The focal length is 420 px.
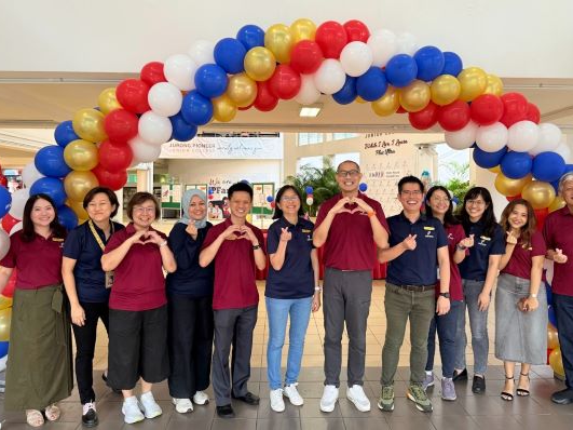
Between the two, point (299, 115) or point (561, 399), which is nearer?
point (561, 399)

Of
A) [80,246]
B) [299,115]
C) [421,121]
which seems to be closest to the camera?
[80,246]

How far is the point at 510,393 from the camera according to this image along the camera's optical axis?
295 centimetres

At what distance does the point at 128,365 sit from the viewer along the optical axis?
2554 millimetres

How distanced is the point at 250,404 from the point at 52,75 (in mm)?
3074

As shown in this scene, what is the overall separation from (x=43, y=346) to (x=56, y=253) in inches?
22.3

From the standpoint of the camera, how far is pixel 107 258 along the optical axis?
95.9 inches

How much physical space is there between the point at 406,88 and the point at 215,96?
1.28 metres

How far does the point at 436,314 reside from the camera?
9.43 ft

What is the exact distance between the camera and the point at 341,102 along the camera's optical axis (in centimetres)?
296

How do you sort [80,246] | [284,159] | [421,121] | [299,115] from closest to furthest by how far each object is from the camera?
[80,246], [421,121], [299,115], [284,159]

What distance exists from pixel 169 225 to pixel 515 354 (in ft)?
58.4

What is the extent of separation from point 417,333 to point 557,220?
1264mm

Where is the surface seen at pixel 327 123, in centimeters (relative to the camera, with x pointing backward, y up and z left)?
(-617, 134, -60)

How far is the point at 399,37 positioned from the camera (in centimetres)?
287

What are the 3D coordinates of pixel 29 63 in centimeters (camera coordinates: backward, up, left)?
(-345, 122, 207)

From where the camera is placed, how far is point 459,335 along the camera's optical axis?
3033 millimetres

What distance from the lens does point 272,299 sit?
270 cm

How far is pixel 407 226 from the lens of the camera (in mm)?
2739

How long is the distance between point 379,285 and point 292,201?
4654 millimetres

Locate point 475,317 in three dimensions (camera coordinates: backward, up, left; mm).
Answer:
(-3033, -739, -1370)

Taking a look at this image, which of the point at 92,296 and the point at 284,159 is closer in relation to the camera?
the point at 92,296
